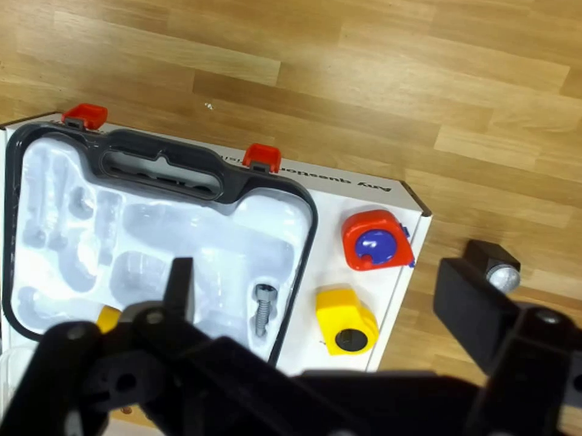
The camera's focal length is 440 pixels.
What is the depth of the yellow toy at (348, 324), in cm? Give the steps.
Real size: about 6.7 cm
Edges: (337, 289), (357, 353)
Size in pixels = sqrt((357 - 337)^2 + (353 - 289)^2) = 67 px
Depth = focal length * real size / size in pixels = 440 * 6.7 / 67 = 44.0 cm
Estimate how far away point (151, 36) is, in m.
0.49
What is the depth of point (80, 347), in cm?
10.1
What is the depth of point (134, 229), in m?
0.41
